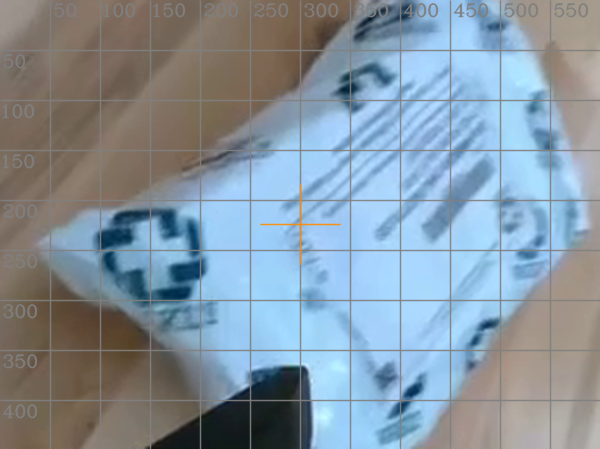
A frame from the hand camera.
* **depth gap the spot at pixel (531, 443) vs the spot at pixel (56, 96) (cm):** 8
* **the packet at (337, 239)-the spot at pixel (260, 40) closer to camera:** packet at (337, 239)
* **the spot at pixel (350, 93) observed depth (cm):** 21
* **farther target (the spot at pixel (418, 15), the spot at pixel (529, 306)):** spot at pixel (529, 306)
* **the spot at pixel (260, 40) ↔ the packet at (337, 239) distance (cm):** 9
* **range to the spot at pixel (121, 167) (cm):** 22
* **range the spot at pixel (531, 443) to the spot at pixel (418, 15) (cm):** 18
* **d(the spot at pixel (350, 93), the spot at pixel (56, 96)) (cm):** 8
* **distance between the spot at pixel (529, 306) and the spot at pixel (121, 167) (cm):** 18
